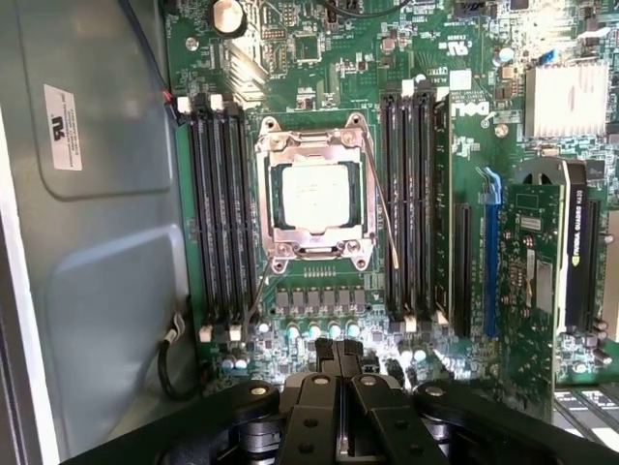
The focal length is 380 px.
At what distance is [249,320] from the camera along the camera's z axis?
25.8 cm

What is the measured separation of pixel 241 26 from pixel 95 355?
202 mm

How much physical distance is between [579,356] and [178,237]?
0.29 m

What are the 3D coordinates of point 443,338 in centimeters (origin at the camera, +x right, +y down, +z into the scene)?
(9.4, 7.1, 26.6)

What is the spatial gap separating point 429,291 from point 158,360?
17.8cm

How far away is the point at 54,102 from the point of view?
14.0 centimetres

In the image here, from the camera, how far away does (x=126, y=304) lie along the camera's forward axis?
0.618ft

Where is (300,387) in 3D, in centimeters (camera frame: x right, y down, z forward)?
(-0.2, 4.2, 10.7)

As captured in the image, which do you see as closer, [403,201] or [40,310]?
[40,310]

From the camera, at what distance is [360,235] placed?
250 millimetres

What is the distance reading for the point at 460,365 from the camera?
26.9cm

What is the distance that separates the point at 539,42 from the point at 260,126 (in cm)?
18.2

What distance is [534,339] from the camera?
0.20 meters

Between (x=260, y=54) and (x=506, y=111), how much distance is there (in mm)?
161

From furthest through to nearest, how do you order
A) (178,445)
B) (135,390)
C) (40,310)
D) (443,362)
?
(443,362) > (135,390) > (40,310) > (178,445)

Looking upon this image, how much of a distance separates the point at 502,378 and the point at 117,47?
0.960 ft

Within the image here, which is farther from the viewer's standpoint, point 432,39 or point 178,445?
point 432,39

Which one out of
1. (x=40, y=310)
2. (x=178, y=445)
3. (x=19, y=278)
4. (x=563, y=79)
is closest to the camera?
(x=178, y=445)

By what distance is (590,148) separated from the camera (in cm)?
24.4

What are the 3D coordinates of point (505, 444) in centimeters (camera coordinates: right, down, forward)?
(4.2, 4.5, 8.1)

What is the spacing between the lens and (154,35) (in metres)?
0.23

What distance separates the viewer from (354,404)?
0.10m
